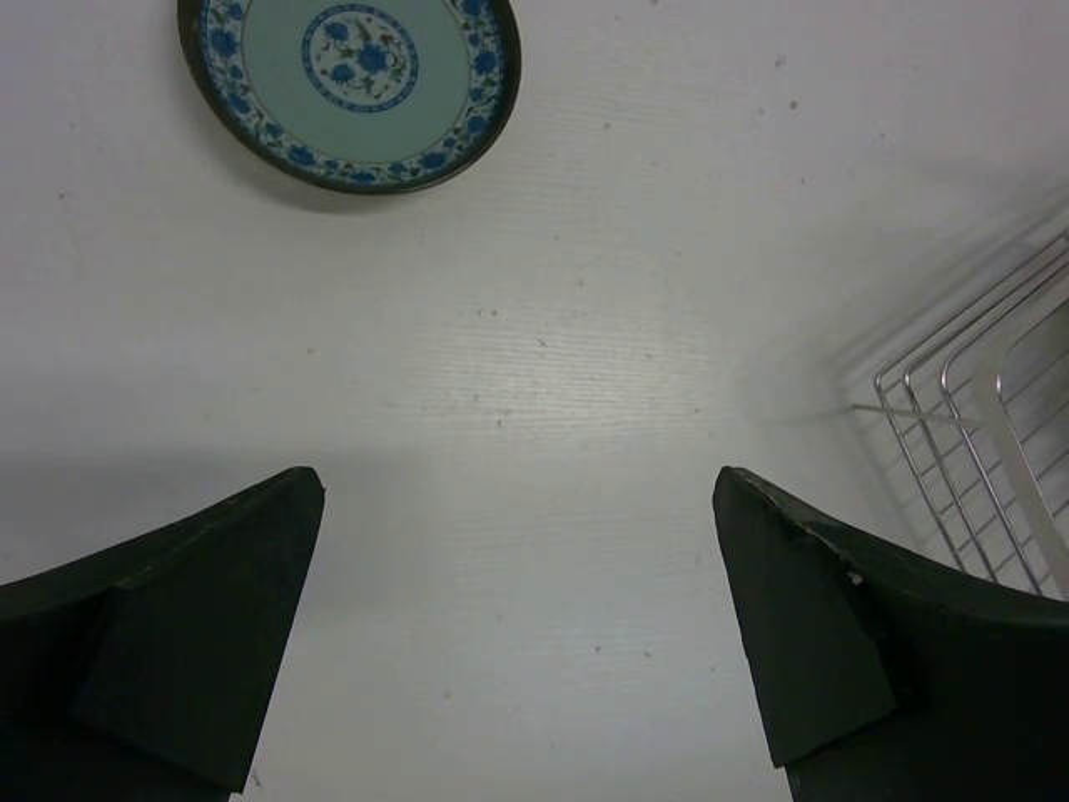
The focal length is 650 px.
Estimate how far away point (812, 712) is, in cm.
9.5
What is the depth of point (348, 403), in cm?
31.5
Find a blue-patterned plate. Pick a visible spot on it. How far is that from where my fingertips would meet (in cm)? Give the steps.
Where the fingertips would meet: at (512, 482), depth ~ 14.9 cm
Blue-patterned plate: at (373, 96), depth ~ 30.4 cm
Forward = object depth - fingertip depth = 30.4 - 14.9 = 15.5 cm
Right of the fingertips ~ -7.2 cm
Down from the fingertips ~ -16.6 cm
Distance = sqrt(forward**2 + right**2 + down**2) = sqrt(15.5**2 + (-7.2)**2 + (-16.6)**2) = 23.8 cm
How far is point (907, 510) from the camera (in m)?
0.415
